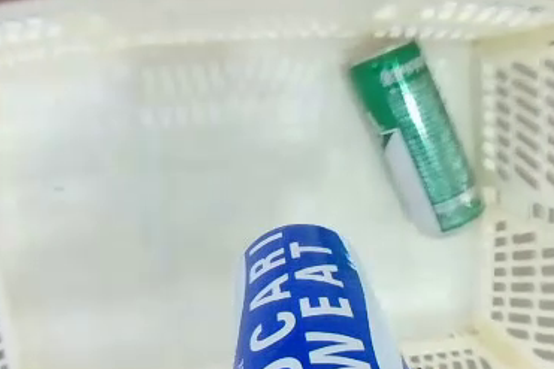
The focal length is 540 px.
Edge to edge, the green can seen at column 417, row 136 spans 50 mm.
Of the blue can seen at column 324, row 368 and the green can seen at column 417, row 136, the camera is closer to the blue can.
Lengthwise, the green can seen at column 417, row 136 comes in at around 127 mm.
